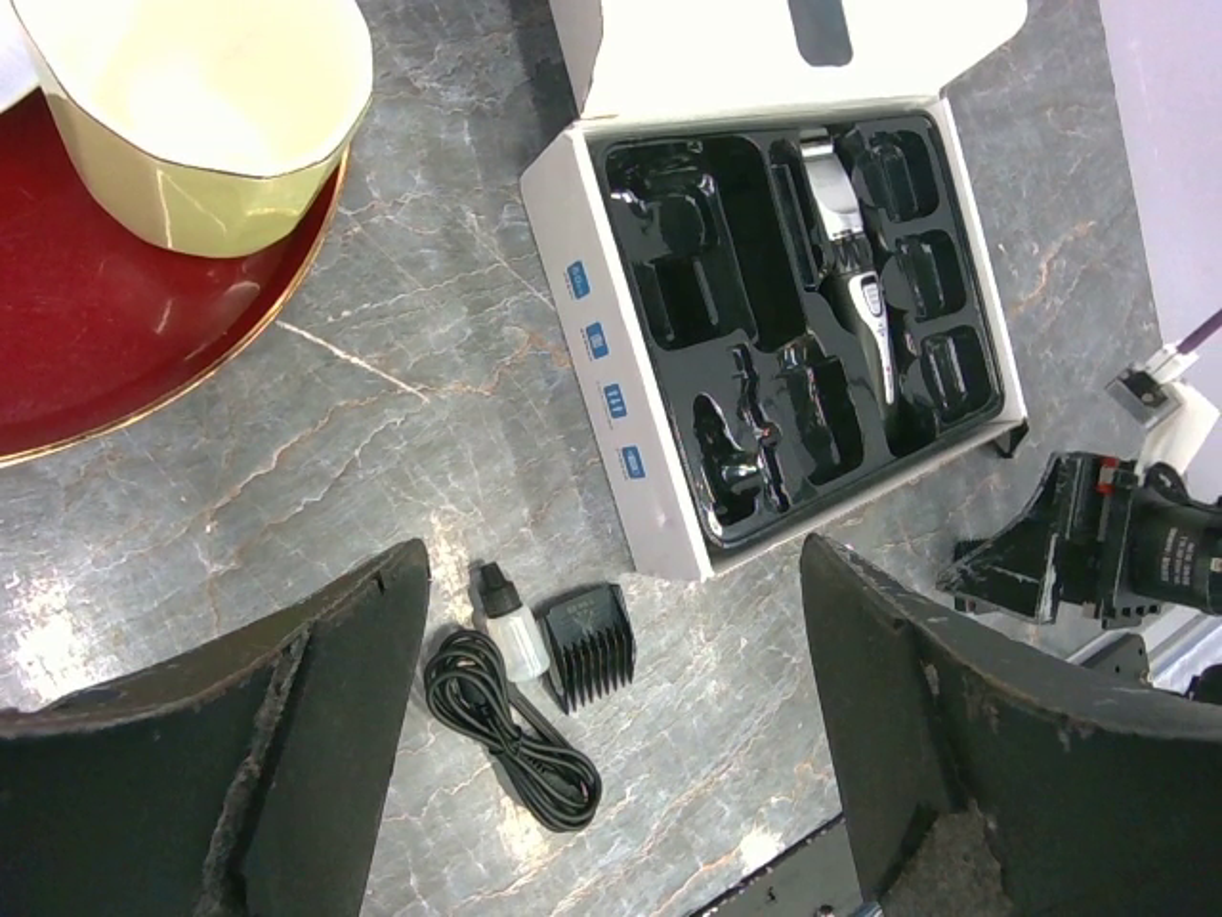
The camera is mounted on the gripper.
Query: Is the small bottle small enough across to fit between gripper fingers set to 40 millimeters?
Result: Yes
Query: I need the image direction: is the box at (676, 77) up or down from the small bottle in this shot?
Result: Up
